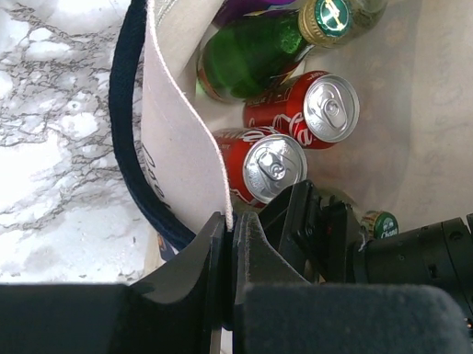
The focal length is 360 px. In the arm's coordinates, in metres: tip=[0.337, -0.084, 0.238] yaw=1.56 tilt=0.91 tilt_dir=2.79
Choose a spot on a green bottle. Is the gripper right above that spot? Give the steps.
Green bottle: at (254, 53)
Spot straight below the gripper: (152, 187)
Offset right in the image ≈ 0.053 m
Offset up in the image ≈ 0.101 m
Image right, in the arm's axes = (cos(yaw), sin(yaw)) = (cos(1.56), sin(1.56)) = (0.011, 1.000)
Image up, in the arm's axes = (-sin(yaw), cos(yaw)) = (-1.000, 0.011)
Move = offset right × image right + offset up × image up = 0.053 × (0.011, 1.000) + 0.101 × (-1.000, 0.011) = (-0.100, 0.054) m
Goal = tip + move = (0.337, -0.084) + (-0.100, 0.054) = (0.237, -0.030) m
Distance to move = √((-0.100)² + 0.054²) = 0.114 m
Lined up (within 0.02 m)? 0.114 ≥ 0.02, so no
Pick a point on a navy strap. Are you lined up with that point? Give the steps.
Navy strap: at (168, 226)
Spot straight below the gripper: (152, 187)
Offset right in the image ≈ -0.021 m, after correcting for the viewing angle (in raw pixels, the point is right of the landing spot)
Offset up in the image ≈ -0.006 m
Image right, in the arm's axes = (cos(yaw), sin(yaw)) = (cos(1.56), sin(1.56)) = (0.011, 1.000)
Image up, in the arm's axes = (-sin(yaw), cos(yaw)) = (-1.000, 0.011)
Move = offset right × image right + offset up × image up = -0.021 × (0.011, 1.000) + (-0.006) × (-1.000, 0.011) = (0.006, -0.021) m
Goal = tip + move = (0.337, -0.084) + (0.006, -0.021) = (0.343, -0.105) m
Distance to move = √(0.006² + (-0.021)²) = 0.022 m
Lined up (within 0.02 m)? 0.022 ≥ 0.02, so no
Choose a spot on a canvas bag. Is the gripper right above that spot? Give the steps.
Canvas bag: at (443, 143)
Spot straight below the gripper: (152, 187)
Offset right in the image ≈ 0.194 m
Offset up in the image ≈ 0.037 m
Image right, in the arm's axes = (cos(yaw), sin(yaw)) = (cos(1.56), sin(1.56)) = (0.011, 1.000)
Image up, in the arm's axes = (-sin(yaw), cos(yaw)) = (-1.000, 0.011)
Move = offset right × image right + offset up × image up = 0.194 × (0.011, 1.000) + 0.037 × (-1.000, 0.011) = (-0.035, 0.194) m
Goal = tip + move = (0.337, -0.084) + (-0.035, 0.194) = (0.302, 0.110) m
Distance to move = √((-0.035)² + 0.194²) = 0.197 m
Lined up (within 0.02 m)? 0.197 ≥ 0.02, so no
